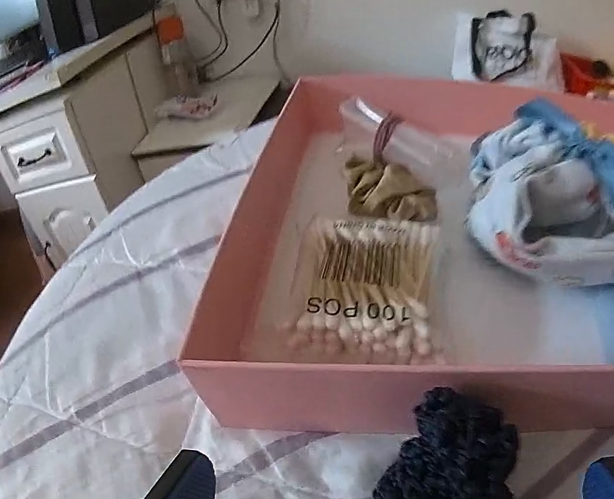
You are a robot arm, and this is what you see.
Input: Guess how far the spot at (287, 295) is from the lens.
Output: about 28.1 centimeters
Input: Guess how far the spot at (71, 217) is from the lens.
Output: about 139.4 centimeters
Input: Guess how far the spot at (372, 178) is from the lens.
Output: about 34.0 centimeters
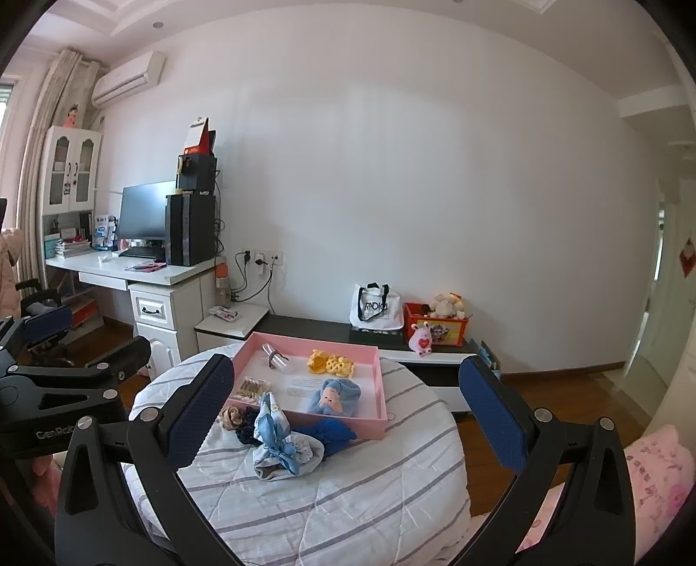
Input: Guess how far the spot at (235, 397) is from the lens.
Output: about 37.1 centimeters
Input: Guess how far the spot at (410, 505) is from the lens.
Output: about 23.4 centimeters
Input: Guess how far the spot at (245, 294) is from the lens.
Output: about 154.0 centimeters
